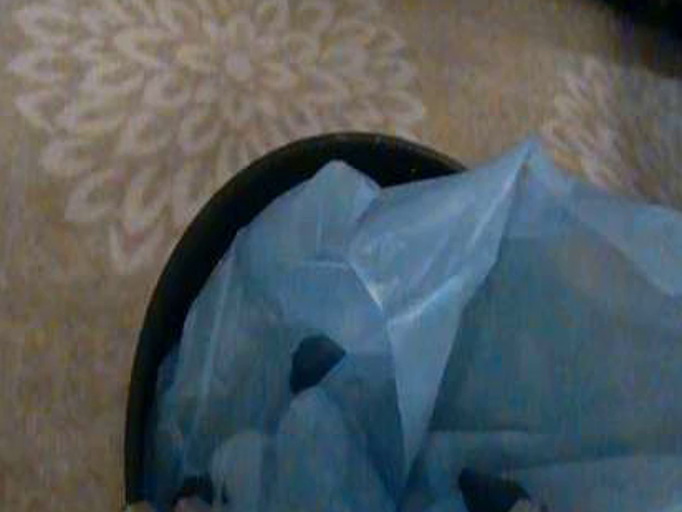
Estimate the camera's range to point column 216, row 136.
56.9cm

i need the depth for point column 30, row 32
55.0cm

When you look at this picture and think about how far things are from the camera, which would you say is nearer, point column 477, row 144 or point column 9, row 82?
Point column 9, row 82

Can you tell me which is farther away, point column 91, row 483 or point column 477, row 45?
Point column 477, row 45

